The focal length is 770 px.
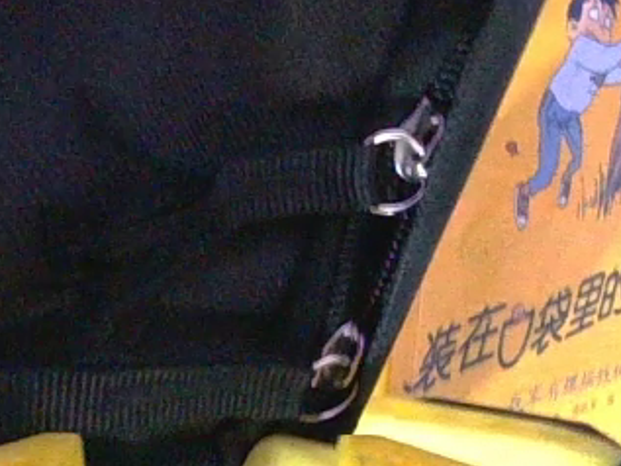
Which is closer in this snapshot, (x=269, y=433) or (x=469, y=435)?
(x=269, y=433)

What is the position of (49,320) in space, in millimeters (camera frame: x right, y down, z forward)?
(-38, 13, 111)

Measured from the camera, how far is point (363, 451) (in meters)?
0.087

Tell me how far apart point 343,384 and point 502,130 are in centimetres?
8.9

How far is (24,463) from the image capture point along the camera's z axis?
0.079 m

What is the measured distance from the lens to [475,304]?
7.65 inches

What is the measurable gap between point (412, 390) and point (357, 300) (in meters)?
0.068

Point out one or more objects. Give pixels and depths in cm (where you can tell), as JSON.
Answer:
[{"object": "zipper", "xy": [402, 167]}, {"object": "orange book", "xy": [612, 206], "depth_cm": 22.6}]

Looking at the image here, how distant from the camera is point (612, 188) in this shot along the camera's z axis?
0.735ft

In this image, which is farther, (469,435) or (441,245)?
(441,245)

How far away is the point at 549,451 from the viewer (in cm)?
15.2

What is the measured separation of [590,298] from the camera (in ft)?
0.748

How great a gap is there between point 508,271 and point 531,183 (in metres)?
0.023

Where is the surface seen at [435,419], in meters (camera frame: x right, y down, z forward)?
(0.024, 0.036, 0.158)

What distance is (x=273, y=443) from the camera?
0.121 m

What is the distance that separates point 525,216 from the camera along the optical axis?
200mm

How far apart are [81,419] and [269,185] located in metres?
0.042
